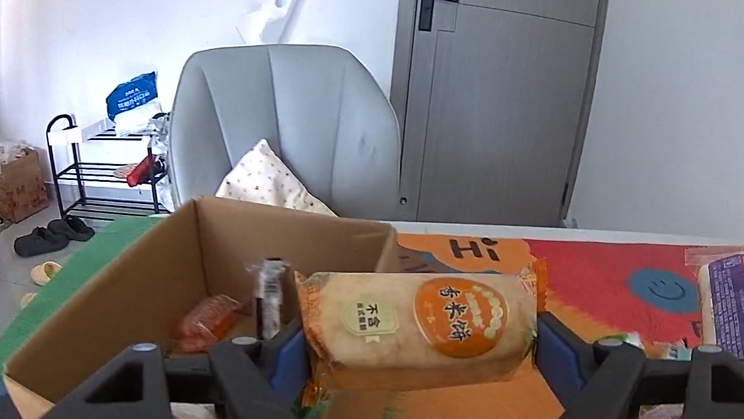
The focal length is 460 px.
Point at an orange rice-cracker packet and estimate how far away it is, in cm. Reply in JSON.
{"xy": [420, 323], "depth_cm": 12.2}
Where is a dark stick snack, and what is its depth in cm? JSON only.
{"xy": [269, 298], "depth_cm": 29.2}
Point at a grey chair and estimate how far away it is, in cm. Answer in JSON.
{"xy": [288, 126], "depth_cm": 86.3}
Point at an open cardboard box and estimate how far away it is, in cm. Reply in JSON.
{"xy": [97, 292], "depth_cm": 19.5}
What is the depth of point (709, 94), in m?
1.067
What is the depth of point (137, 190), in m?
1.761
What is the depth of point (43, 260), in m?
1.391
